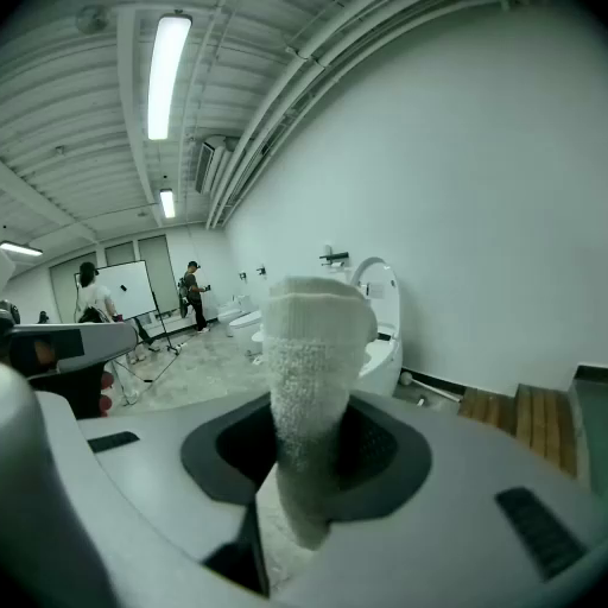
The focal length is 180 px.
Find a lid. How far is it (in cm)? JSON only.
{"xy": [373, 277], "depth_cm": 120.7}
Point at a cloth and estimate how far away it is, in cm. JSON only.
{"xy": [321, 323], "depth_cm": 7.2}
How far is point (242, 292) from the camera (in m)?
4.358
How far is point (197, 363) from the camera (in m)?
2.192
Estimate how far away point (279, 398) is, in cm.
7.3
